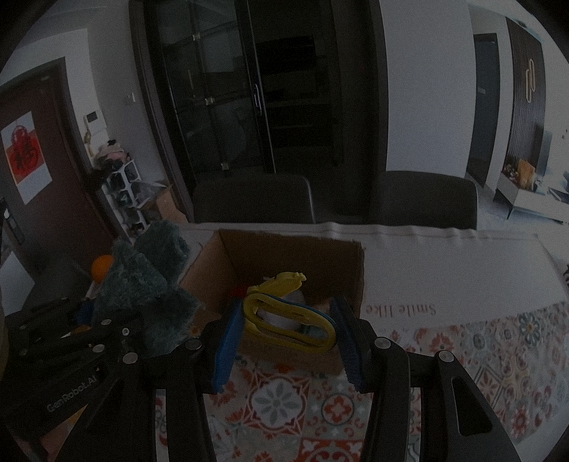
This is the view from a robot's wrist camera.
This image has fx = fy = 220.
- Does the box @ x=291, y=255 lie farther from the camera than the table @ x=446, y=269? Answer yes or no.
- no
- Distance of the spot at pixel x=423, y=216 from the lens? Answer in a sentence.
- It's 551 mm away.
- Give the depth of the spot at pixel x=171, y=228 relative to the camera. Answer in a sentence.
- It's 137 mm away.
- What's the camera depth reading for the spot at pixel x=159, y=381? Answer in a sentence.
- That's 59 mm.
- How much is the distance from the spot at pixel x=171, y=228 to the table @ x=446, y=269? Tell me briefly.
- Close to 526 mm.
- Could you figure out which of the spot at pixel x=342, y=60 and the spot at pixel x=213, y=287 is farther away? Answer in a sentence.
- The spot at pixel x=342, y=60 is further.
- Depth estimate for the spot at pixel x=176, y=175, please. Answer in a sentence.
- It's roughly 1590 mm from the lens.
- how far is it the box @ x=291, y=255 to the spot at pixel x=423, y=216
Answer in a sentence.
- That's roughly 445 mm.
